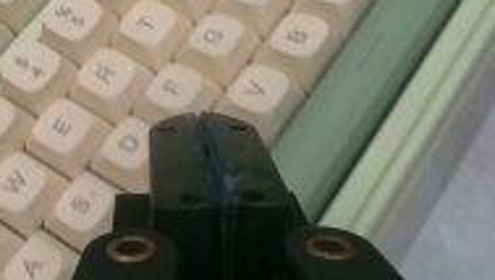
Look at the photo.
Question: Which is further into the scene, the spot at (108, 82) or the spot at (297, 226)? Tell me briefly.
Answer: The farther one is the spot at (108, 82).

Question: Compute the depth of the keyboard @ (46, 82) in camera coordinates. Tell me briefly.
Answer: Its depth is about 6.5 in.

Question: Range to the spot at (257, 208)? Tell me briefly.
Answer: It's 3.4 in away.

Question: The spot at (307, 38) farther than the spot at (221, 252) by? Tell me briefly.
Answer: About 3.7 in.

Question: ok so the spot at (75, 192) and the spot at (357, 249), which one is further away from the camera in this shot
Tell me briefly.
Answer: The spot at (75, 192) is further.

